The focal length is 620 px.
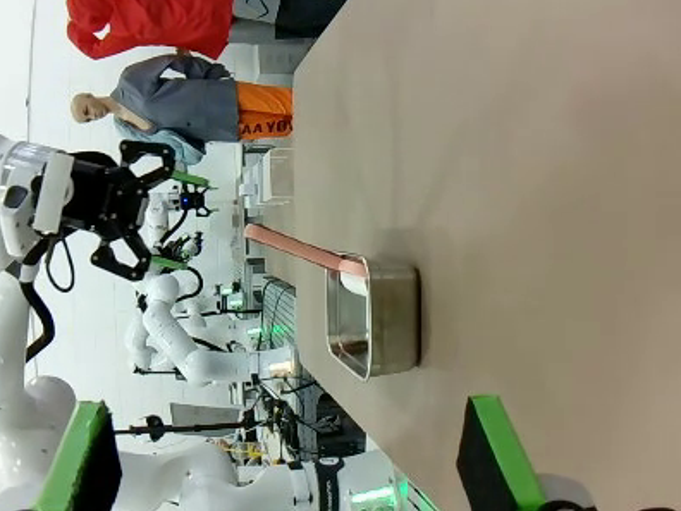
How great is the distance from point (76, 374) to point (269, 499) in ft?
11.668

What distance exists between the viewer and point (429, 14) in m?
0.568

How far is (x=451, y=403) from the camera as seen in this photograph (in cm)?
54.8

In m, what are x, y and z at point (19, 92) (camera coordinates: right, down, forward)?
(-2.278, -1.173, 3.934)

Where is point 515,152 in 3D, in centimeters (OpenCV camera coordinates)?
(12.7, -7.4, 43.7)

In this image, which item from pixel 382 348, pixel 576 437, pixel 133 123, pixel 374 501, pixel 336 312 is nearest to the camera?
pixel 576 437

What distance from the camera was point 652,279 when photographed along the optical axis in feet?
0.986

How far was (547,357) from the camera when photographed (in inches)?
15.76

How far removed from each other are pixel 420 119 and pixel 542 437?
334 millimetres

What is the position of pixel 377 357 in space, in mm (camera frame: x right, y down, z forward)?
(36, 98, 597)

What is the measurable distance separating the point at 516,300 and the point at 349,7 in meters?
0.549

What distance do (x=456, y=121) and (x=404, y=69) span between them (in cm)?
14.5

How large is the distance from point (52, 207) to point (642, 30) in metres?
0.507

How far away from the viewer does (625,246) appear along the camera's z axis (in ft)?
1.061

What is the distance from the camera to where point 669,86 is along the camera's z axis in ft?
0.917

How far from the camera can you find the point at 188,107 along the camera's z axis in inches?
130.70

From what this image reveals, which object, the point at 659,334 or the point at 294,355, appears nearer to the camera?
the point at 659,334

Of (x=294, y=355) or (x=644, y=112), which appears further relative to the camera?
(x=294, y=355)

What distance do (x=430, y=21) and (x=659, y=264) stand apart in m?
0.359

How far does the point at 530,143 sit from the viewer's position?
1.364ft

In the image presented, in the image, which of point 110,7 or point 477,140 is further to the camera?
point 110,7

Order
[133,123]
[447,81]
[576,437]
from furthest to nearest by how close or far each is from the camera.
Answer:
[133,123] → [447,81] → [576,437]

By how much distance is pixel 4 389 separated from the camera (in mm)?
805
